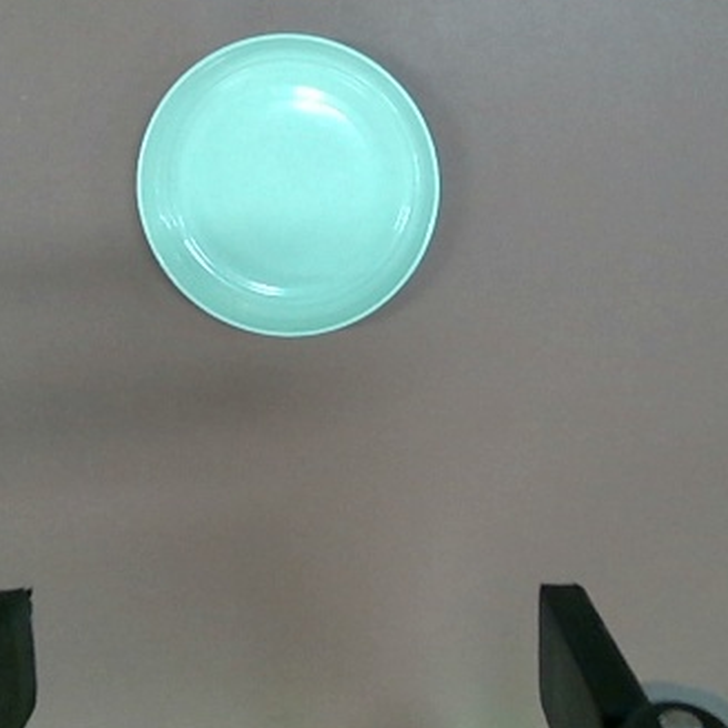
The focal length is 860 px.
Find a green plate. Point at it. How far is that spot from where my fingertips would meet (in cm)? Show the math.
Where the fingertips would meet: at (285, 602), depth ≈ 16.4 cm
Green plate: at (289, 180), depth ≈ 58.4 cm
Forward = object depth − fingertip depth = 58.4 − 16.4 = 42.0 cm
Right of the fingertips ≈ -2.5 cm
Down from the fingertips ≈ -13.4 cm
Total distance = √(forward² + right² + down²) = √(42.0² + (-2.5)² + (-13.4)²) = 44.2 cm
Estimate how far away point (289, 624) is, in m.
0.659
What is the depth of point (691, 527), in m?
0.634
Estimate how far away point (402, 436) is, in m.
0.624
